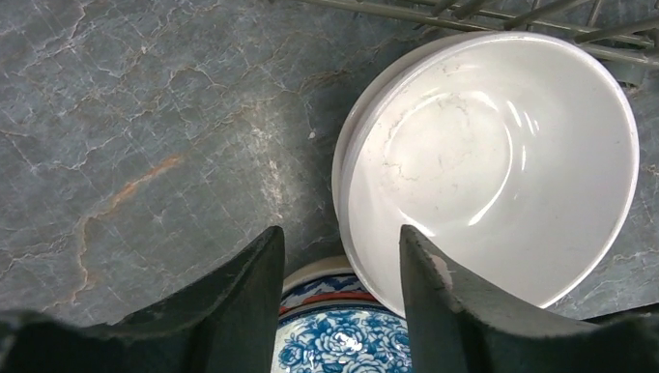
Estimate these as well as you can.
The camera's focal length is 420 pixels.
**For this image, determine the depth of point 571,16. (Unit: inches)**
9.0 inches

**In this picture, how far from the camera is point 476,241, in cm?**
19.2 centimetres

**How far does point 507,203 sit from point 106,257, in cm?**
23.9 centimetres

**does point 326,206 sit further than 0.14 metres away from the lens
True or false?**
True

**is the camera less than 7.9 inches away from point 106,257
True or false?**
False

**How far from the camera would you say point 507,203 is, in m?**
0.187 metres

